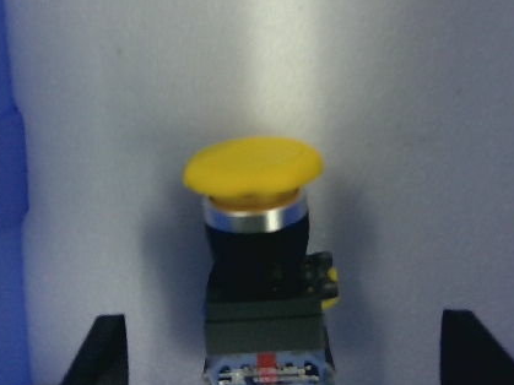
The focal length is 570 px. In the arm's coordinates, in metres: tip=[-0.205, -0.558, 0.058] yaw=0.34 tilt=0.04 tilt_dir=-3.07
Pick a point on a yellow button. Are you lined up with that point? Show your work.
Yellow button: at (249, 173)
Where the gripper would land: (281, 330)
Gap right in the picture ~ -0.008 m
Gap up in the picture ~ 0.046 m
Picture right, in the arm's axes = (cos(yaw), sin(yaw)) = (cos(0.34), sin(0.34)) = (0.943, 0.333)
Picture up, in the arm's axes = (-sin(yaw), cos(yaw)) = (-0.333, 0.943)
Move = gap right * picture right + gap up * picture up = -0.008 * (0.943, 0.333) + 0.046 * (-0.333, 0.943) = (-0.023, 0.041) m
Target = tip + move = (-0.205, -0.558) + (-0.023, 0.041) = (-0.228, -0.517) m
Length of the move = sqrt((-0.023)**2 + 0.041**2) = 0.047 m
Lined up (within 0.02 m)? 0.047 >= 0.02, so no
